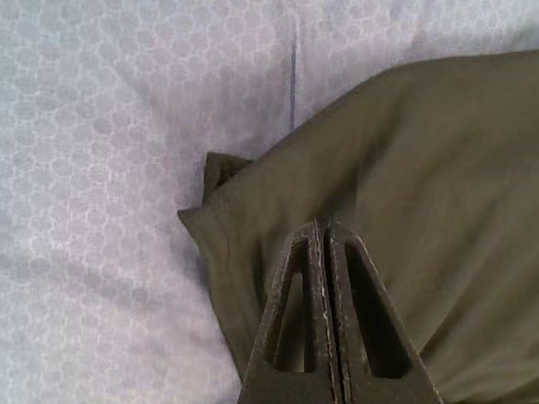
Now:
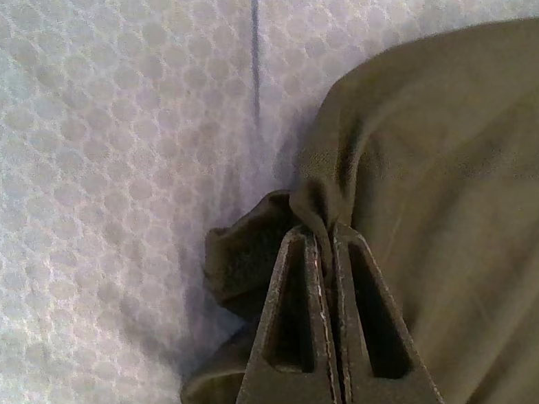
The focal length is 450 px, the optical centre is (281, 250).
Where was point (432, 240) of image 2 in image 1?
[411, 219]
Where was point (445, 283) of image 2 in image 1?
[419, 249]
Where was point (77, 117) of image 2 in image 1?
[176, 132]
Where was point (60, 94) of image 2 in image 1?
[165, 116]
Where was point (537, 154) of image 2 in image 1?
[487, 158]
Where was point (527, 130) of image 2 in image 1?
[481, 141]
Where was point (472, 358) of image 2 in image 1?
[437, 304]
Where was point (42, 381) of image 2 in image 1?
[146, 311]
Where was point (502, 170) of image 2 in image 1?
[462, 169]
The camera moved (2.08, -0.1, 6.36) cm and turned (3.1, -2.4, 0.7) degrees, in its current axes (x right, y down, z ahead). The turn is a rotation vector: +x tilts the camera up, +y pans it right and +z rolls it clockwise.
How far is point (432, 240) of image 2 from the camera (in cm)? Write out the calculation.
Match in image 1: (411, 219)
Lens distortion: small
Corrected for the turn = (411, 219) rotated by (-3.1, 2.4, -0.7) degrees = (431, 241)
Parallax in x = 431 - 432 = -1 px, too small to triangulate
Depth by eye ≈ 15.9 cm
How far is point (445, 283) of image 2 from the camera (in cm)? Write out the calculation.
Match in image 1: (419, 249)
Lens distortion: small
Corrected for the turn = (419, 249) rotated by (-3.1, 2.4, -0.7) degrees = (440, 272)
Parallax in y = 272 - 283 = -11 px
Pixels from centre = 272 - 250 = 22 px
Depth = (focal length * move down - pixels from centre * move ahead) / parallax = (450 * (-0.1) - 22 * 6.36) / (-11) = (-45 - 139.92) / (-11) = -184.92 / (-11) = 16.8 cm
